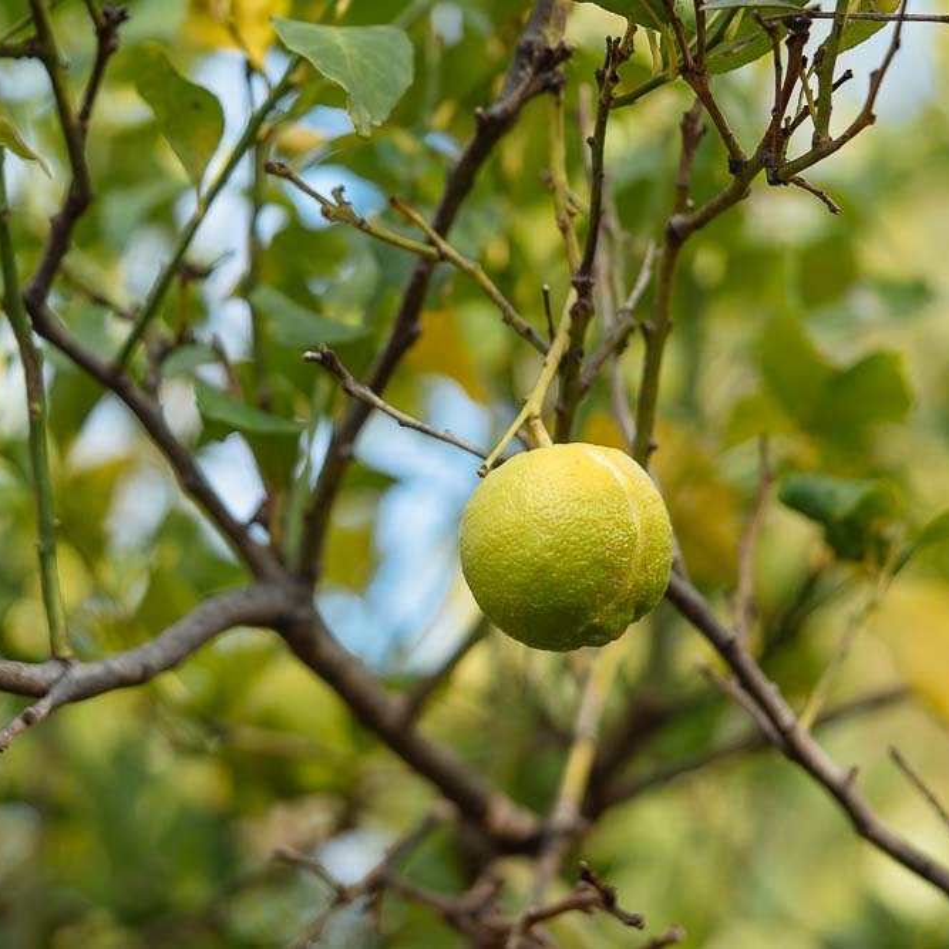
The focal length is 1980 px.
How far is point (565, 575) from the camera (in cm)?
55.6
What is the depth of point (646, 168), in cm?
78.7
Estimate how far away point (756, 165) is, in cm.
55.3
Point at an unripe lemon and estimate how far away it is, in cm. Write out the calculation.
Pixel: (566, 545)
Edge pixels: (467, 576), (666, 514)
Apparent size = sqrt((666 - 467)**2 + (576 - 514)**2) = 208 px
True size ~ 5.9 cm
Distance from the camera = focal length * true size / apparent size = 1980 * 5.9 / 208 = 56.2 cm
